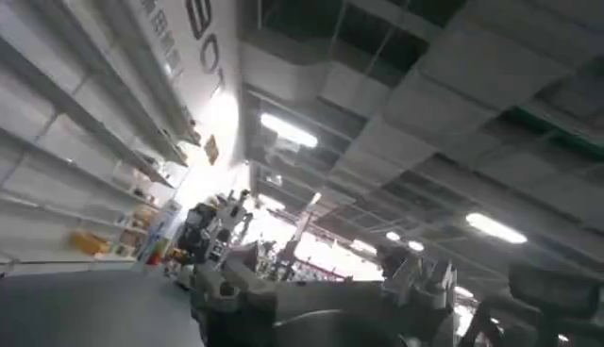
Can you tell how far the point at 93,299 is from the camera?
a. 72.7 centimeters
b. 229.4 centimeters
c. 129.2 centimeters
b

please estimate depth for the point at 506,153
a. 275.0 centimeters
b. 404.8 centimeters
b

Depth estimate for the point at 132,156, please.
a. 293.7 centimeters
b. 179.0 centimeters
a

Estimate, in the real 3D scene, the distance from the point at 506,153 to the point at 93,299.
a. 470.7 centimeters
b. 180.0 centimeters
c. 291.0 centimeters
a

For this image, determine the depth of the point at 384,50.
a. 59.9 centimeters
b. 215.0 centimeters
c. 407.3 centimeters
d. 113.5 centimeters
c

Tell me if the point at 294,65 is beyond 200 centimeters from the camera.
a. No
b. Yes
b

